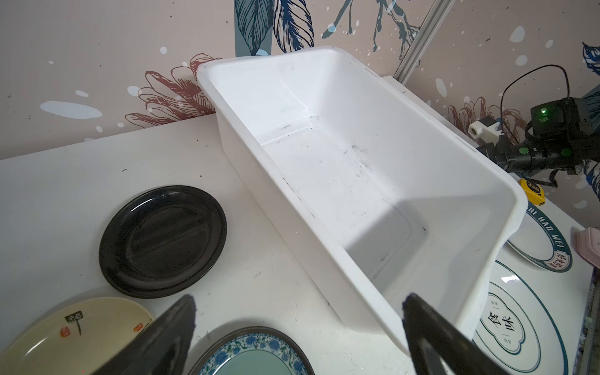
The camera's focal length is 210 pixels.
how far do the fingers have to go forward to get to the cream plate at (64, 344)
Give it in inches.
2.6
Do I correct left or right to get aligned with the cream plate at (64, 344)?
left
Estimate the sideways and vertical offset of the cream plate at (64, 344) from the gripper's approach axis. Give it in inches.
9.5 left, then 6.0 down
